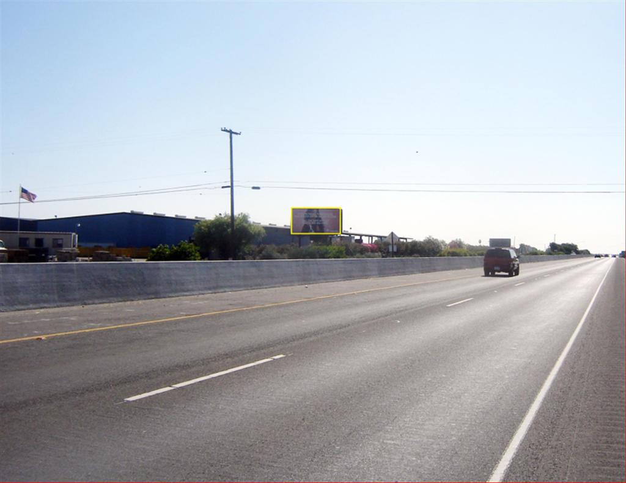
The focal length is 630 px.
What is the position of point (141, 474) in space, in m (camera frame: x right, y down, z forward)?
(-1.38, 1.88, 5.07)

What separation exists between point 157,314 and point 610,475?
41.2 feet

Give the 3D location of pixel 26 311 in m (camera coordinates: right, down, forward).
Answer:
(-7.13, 1.75, 15.64)

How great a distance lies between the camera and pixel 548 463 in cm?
553

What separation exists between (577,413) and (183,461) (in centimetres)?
457

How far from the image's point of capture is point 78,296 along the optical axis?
17.4 m

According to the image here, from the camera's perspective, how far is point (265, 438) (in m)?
6.03

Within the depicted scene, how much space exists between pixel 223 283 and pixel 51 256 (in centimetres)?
2550

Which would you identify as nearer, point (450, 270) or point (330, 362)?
point (330, 362)

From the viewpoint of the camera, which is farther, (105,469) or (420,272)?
(420,272)

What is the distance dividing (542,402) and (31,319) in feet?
37.3

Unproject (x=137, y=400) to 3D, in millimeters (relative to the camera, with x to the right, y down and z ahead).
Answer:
(-2056, 1867, 7348)

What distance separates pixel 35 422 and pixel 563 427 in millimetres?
5485

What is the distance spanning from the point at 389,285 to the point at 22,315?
61.5 feet

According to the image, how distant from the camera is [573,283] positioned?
35.1 meters

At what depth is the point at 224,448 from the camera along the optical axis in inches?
225

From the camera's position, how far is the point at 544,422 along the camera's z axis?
679 centimetres

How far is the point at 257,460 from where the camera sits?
214 inches

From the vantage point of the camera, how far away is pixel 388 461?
546 centimetres

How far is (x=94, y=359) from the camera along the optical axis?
386 inches

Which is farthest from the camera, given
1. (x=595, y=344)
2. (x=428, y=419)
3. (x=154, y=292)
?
(x=154, y=292)

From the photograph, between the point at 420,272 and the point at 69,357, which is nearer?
the point at 69,357

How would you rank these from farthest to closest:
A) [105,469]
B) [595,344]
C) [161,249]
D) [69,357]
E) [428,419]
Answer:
[161,249] → [595,344] → [69,357] → [428,419] → [105,469]
